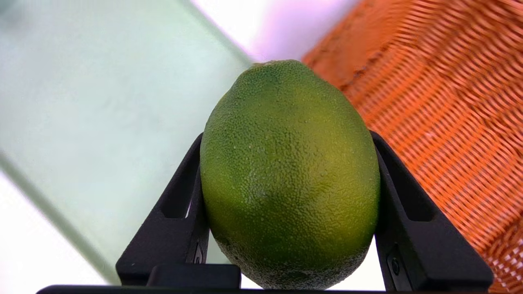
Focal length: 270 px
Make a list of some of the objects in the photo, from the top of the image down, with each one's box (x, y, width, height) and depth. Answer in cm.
- orange wicker basket: [303, 0, 220, 292]; 27.7 cm
- pale green cutting board: [0, 0, 251, 284]; 28.8 cm

